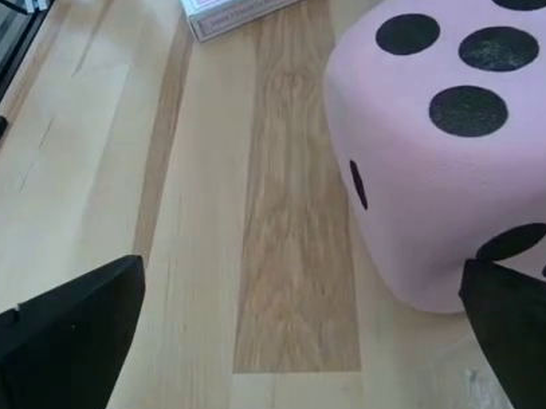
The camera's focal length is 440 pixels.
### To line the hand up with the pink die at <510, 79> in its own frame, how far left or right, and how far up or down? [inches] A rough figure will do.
right: 2in and up: 2in

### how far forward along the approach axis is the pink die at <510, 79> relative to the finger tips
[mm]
7mm

